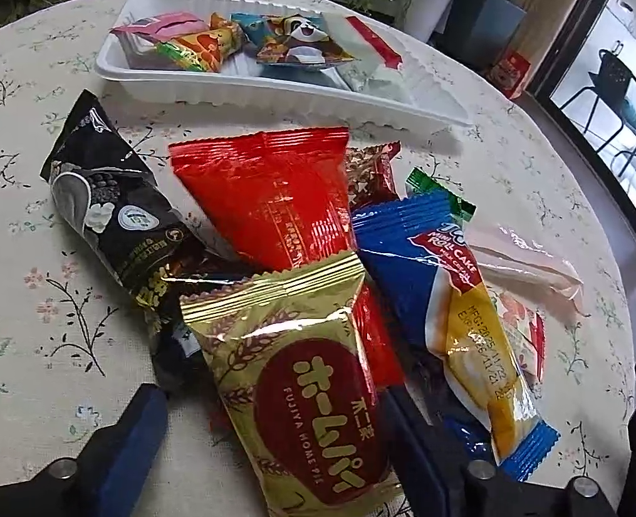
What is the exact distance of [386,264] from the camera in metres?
0.144

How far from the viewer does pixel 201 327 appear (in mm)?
92

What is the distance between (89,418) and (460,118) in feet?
0.980

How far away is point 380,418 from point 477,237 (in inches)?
6.20

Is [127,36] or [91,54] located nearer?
[127,36]

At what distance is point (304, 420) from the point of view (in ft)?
0.301

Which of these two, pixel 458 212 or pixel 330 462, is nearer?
pixel 330 462

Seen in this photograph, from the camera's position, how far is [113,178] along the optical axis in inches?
5.32

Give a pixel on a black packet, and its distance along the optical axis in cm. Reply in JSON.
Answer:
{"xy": [108, 210], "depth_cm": 12.6}

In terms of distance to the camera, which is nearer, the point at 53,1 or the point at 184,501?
the point at 184,501

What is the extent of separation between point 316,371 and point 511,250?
7.00 inches

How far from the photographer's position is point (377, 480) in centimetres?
9.7

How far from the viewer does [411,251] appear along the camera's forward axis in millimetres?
148

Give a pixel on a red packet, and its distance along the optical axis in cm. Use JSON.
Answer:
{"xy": [277, 197], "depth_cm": 13.2}

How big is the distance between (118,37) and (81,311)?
19.9 centimetres

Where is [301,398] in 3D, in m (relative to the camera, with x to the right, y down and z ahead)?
(-0.004, 0.035, 0.092)

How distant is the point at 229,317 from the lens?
94 mm

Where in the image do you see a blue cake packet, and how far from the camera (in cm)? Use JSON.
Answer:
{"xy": [447, 291], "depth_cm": 14.2}

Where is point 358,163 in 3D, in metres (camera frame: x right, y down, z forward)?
(0.023, -0.052, 0.207)

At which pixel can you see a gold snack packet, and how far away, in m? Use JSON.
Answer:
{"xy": [302, 391], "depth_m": 0.092}

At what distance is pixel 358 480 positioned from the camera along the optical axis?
3.71 inches
